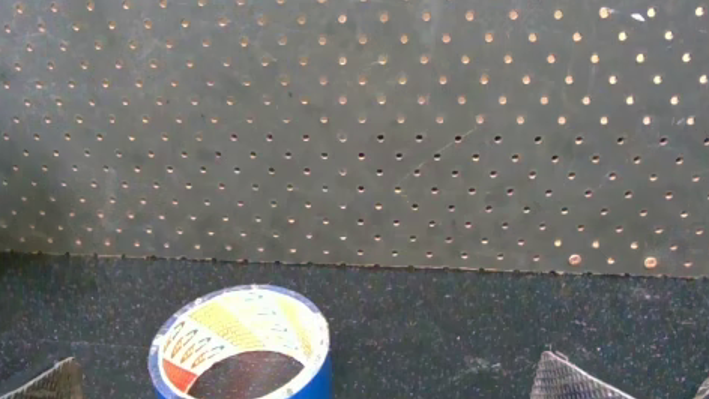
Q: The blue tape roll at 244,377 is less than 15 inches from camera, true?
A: Yes
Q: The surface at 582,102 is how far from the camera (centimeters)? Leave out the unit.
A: 32.7
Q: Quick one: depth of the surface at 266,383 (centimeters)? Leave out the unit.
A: 28.1
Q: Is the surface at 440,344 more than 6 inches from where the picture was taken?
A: Yes
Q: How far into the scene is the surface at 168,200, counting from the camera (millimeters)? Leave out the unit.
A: 370
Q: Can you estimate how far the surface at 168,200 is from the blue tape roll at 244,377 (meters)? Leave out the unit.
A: 0.156
